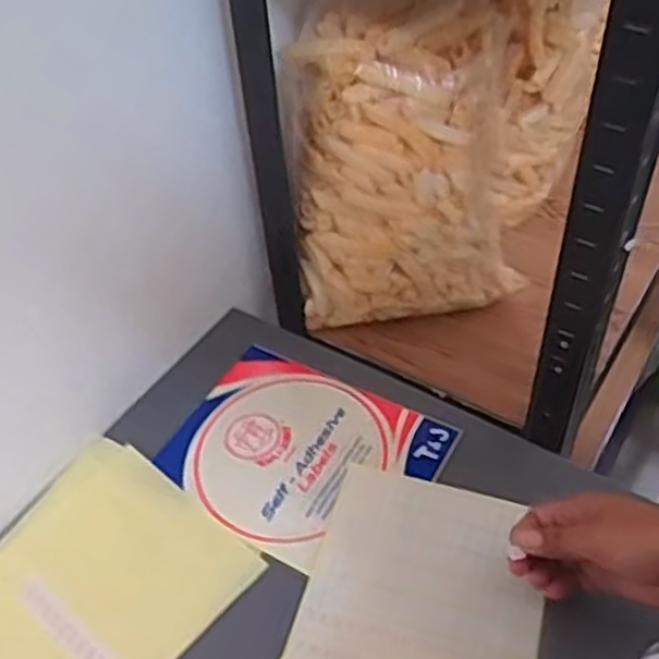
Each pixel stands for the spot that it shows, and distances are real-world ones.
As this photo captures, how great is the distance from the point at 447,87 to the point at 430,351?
239 millimetres

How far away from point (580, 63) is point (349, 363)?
1.107 ft

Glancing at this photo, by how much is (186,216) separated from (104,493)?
0.24 metres

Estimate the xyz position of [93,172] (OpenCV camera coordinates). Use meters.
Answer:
(-0.193, -0.128, 0.672)

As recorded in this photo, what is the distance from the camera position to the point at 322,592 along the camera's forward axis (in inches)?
22.72

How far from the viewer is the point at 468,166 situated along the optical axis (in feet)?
2.15

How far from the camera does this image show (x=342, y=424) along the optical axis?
66.6cm

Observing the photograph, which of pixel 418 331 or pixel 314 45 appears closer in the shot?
pixel 314 45

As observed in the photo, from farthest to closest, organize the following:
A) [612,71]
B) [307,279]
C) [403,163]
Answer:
[307,279]
[403,163]
[612,71]

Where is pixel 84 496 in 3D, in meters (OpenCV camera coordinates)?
(-0.185, 0.126, 0.621)

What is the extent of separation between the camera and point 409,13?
0.63m

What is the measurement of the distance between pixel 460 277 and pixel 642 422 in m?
1.00

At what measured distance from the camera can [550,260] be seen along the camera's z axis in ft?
2.79

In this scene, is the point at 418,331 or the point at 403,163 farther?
the point at 418,331

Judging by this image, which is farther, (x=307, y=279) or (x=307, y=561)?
(x=307, y=279)

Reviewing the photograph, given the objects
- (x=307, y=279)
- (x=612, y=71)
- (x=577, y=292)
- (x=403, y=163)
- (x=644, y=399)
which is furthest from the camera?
(x=644, y=399)

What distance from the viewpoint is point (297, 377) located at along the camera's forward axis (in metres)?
0.70

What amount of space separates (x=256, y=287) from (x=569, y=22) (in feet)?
1.18

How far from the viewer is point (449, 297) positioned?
0.74 meters

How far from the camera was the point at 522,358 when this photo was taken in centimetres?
74.1

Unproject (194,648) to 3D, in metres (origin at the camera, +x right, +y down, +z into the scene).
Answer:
(-0.092, 0.218, 0.558)

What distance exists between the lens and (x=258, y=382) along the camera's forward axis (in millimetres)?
696

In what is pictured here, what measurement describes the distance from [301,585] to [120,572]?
13.0cm
